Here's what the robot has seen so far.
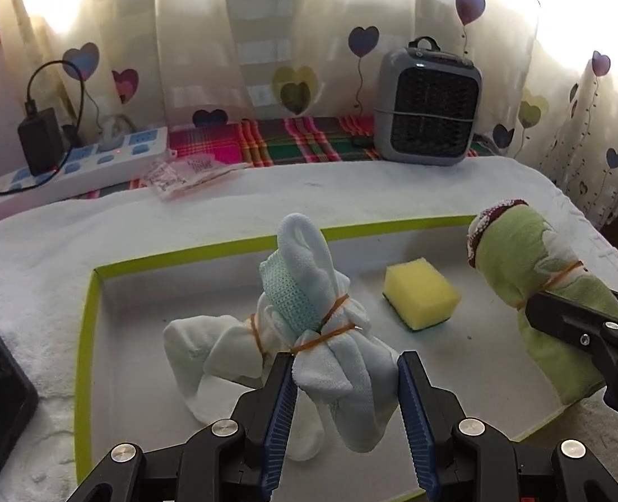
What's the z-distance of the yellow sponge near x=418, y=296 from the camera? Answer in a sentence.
I'd say 0.176 meters.
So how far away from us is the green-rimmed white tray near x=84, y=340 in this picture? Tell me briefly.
Around 0.141 meters.
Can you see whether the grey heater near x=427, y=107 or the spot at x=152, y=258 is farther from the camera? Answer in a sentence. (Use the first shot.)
The grey heater near x=427, y=107 is further away.
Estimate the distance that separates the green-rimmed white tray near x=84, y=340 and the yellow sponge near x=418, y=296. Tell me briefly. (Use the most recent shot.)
Estimated: 0.175 meters.
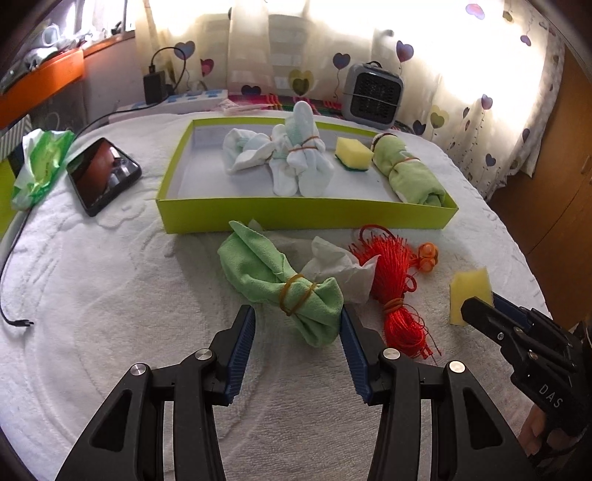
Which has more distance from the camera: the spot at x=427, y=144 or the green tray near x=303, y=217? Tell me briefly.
Farther: the spot at x=427, y=144
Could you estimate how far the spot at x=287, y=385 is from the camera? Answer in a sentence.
The spot at x=287, y=385 sits about 0.113 meters away.
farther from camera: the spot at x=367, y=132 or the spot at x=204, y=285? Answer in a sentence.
The spot at x=367, y=132 sits farther back.
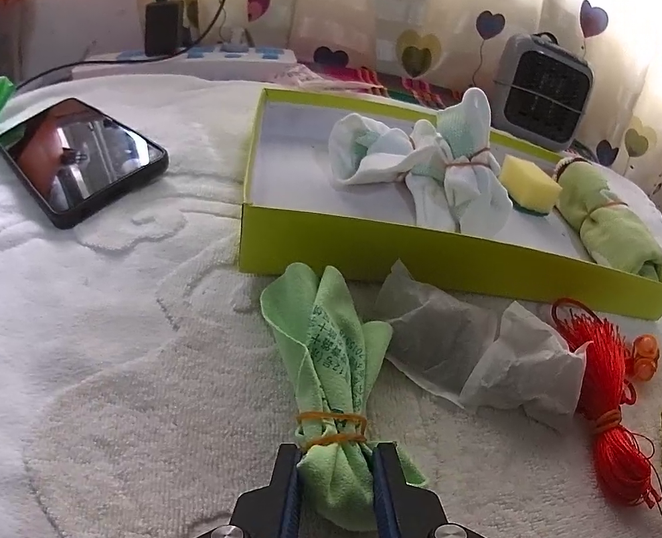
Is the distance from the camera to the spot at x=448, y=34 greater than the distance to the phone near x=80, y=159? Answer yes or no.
yes
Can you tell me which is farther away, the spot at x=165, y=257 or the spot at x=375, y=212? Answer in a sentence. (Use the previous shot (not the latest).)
That's the spot at x=375, y=212.
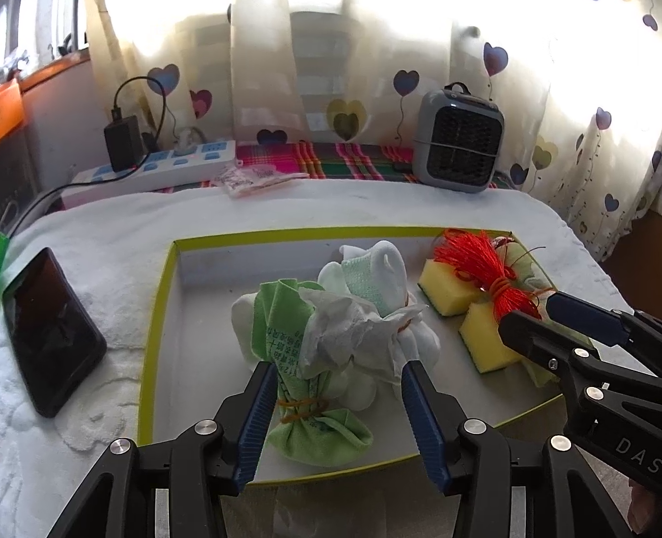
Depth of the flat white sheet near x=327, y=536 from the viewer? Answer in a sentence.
The depth is 0.093 meters.
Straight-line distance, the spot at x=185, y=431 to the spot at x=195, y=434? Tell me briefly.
Best guess: 0.003 meters.
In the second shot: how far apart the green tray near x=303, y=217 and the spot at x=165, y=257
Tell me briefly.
Somewhere around 0.108 meters.
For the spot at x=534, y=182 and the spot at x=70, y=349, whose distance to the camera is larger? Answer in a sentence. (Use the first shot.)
The farther one is the spot at x=534, y=182.
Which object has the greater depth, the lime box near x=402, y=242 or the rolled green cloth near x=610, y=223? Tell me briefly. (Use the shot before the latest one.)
Probably the rolled green cloth.
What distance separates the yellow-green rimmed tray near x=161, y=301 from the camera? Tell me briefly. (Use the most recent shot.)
Roughly 0.152 meters from the viewpoint.
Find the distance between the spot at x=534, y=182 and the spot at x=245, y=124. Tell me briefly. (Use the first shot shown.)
Estimated: 0.378 meters.
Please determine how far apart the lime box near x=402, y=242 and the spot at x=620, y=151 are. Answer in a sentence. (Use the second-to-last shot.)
I get 0.675 meters.
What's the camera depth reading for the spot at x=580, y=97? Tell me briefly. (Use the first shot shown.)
Maybe 0.550 meters.
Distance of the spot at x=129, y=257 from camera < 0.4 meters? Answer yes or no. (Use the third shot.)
yes
